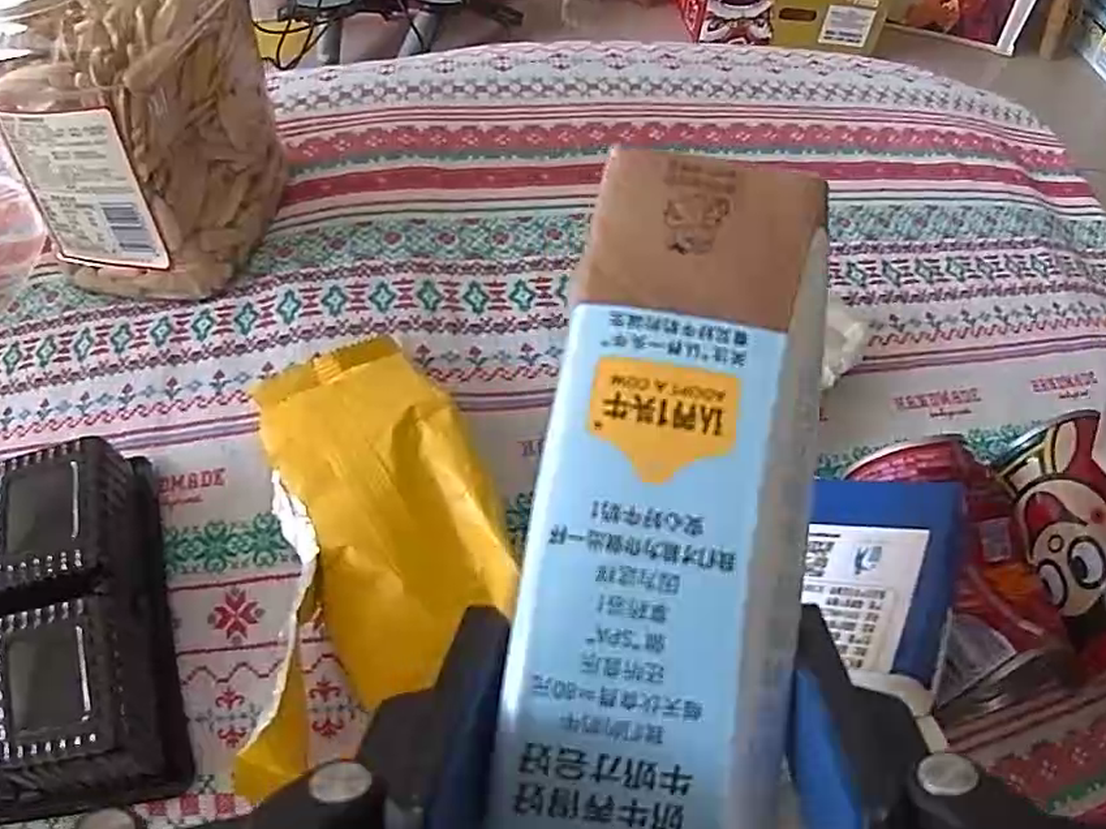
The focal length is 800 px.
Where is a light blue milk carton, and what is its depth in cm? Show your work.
Pixel: (662, 568)
Edge pixels: (526, 549), (798, 589)
Apparent size = sqrt((798 - 526)^2 + (589 - 549)^2) = 275 px
True size ≈ 3.6 cm
Distance = focal length * true size / apparent size = 800 * 3.6 / 275 = 10.5 cm
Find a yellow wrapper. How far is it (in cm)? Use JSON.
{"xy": [387, 480], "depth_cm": 21.8}
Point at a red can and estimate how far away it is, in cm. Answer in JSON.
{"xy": [1097, 555], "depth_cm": 22.0}
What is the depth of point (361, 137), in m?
0.33
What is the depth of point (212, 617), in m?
0.21
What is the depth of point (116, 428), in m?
0.24
